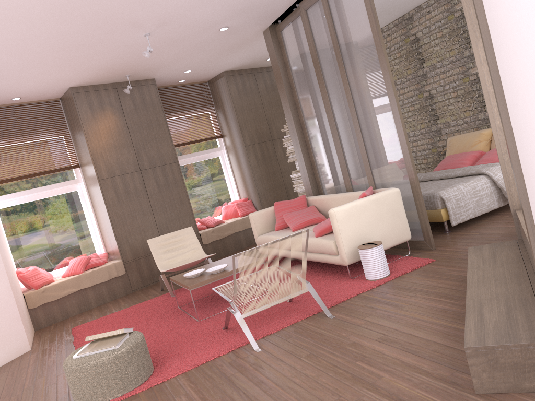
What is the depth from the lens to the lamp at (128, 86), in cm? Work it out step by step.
Edges: (128, 75), (126, 93)
True size across the view ≈ 27.5 cm
Size in pixels = √((128 - 126)² + (93 - 75)²) = 18 px
Focal length ≈ 460 px
Distance = focal length · true size / size in pixels = 460 · 27.5 / 18 = 702.8 cm
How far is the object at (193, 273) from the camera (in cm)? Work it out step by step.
Edges: (183, 276), (204, 269)
True size across the view ≈ 24.7 cm
Size in pixels = √((204 - 183)² + (276 - 269)²) = 22 px
Distance = focal length · true size / size in pixels = 460 · 24.7 / 22 = 516.5 cm
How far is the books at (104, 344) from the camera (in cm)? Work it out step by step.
Edges: (73, 357), (129, 334)
True size across the view ≈ 46.0 cm
Size in pixels = √((129 - 73)² + (357 - 334)²) = 61 px
Distance = focal length · true size / size in pixels = 460 · 46.0 / 61 = 346.9 cm
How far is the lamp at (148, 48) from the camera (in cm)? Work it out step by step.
Edges: (149, 33), (147, 57)
True size across the view ≈ 29.7 cm
Size in pixels = √((149 - 147)² + (57 - 33)²) = 24 px
Distance = focal length · true size / size in pixels = 460 · 29.7 / 24 = 569.2 cm
